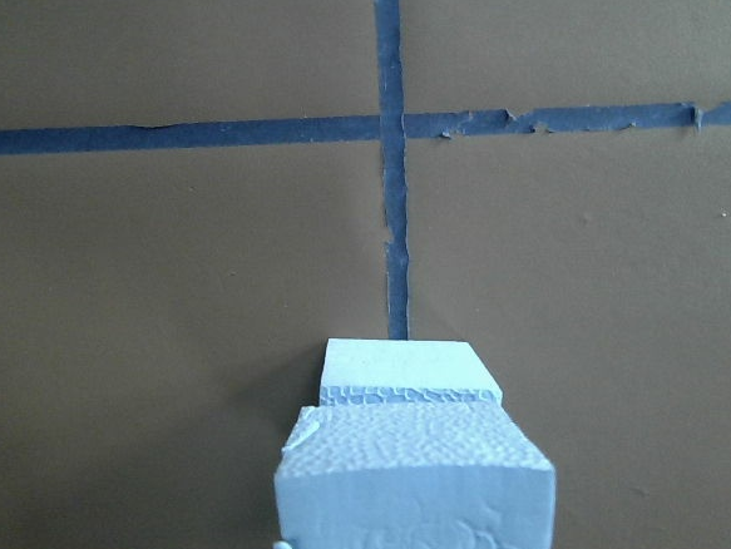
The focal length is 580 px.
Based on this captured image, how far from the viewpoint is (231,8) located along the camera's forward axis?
230 millimetres

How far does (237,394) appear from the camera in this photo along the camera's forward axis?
0.25 metres

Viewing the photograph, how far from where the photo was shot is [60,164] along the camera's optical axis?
236 mm

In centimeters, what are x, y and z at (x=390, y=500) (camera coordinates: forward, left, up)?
(13.0, -0.6, -5.0)

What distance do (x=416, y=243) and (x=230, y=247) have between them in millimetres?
78

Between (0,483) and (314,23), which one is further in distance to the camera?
(0,483)

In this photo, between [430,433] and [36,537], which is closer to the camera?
[430,433]

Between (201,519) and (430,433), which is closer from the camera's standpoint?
(430,433)

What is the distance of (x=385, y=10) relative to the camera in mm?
232

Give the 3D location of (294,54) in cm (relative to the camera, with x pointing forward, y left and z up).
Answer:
(23.3, 2.9, 8.8)

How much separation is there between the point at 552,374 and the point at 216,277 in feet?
0.49

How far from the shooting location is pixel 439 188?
0.792 ft

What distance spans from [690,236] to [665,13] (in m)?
0.09

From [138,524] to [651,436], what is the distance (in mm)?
229

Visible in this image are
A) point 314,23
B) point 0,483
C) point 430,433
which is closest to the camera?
point 430,433

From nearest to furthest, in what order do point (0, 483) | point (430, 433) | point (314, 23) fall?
point (430, 433), point (314, 23), point (0, 483)

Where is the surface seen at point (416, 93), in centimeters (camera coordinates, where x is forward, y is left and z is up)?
(23.6, -2.1, 7.4)

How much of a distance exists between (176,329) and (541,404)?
16.0 centimetres

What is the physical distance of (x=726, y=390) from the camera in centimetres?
25.7

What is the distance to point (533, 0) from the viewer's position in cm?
23.3

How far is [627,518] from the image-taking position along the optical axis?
0.864 feet

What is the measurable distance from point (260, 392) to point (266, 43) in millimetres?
144

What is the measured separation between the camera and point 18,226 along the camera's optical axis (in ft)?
0.78
